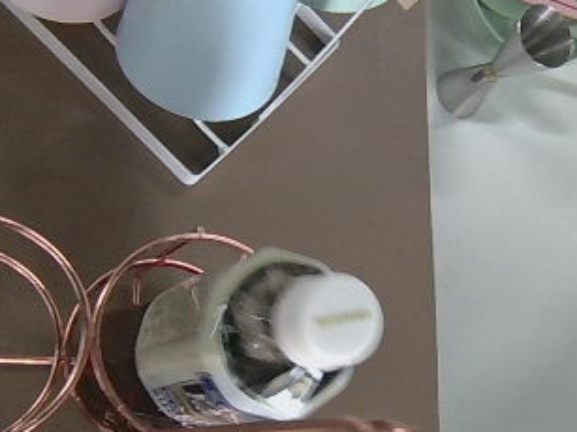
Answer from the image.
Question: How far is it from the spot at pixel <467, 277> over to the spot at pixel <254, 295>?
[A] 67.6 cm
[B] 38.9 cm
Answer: [B] 38.9 cm

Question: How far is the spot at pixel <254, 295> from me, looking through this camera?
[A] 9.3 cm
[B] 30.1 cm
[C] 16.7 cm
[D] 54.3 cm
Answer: [B] 30.1 cm

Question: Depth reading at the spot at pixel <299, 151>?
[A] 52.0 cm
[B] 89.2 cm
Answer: [A] 52.0 cm

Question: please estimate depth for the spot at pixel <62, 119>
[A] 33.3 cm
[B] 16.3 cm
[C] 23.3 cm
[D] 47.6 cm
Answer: [D] 47.6 cm

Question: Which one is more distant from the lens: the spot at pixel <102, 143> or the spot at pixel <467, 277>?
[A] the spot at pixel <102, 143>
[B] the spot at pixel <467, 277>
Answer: [B] the spot at pixel <467, 277>

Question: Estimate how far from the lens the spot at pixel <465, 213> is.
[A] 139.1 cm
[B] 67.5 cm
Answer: [B] 67.5 cm

